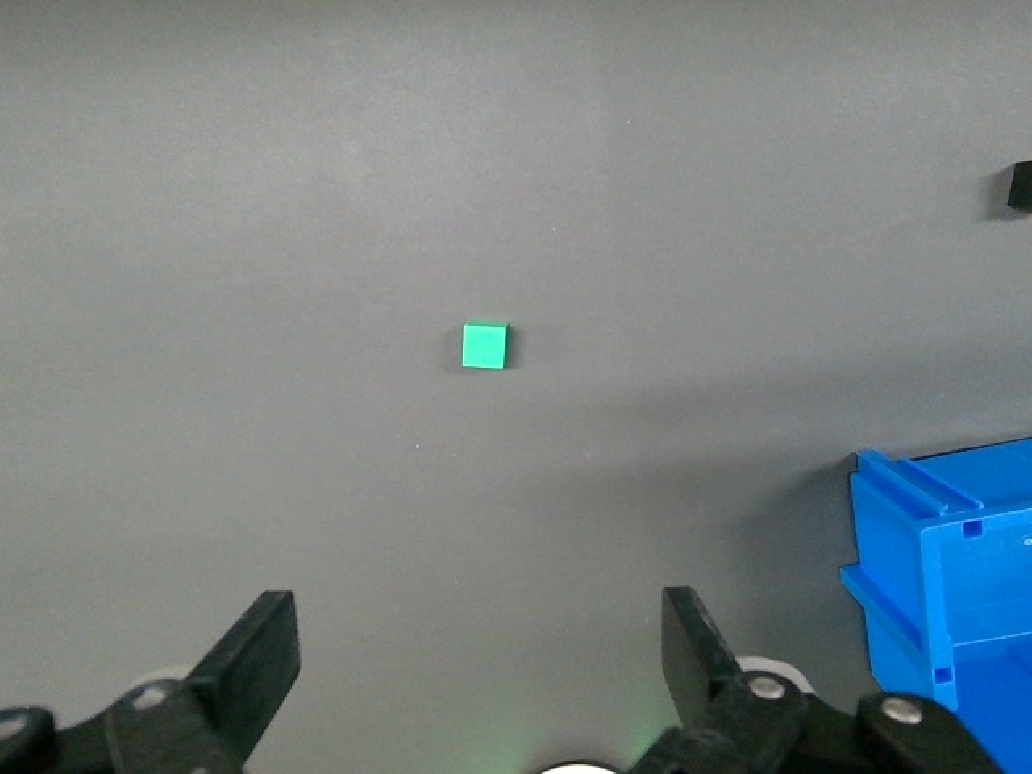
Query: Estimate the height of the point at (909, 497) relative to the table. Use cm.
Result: around 9.3 centimeters
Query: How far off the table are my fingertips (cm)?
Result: around 40.5 centimeters
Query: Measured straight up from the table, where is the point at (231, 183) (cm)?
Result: around 0.0 centimeters
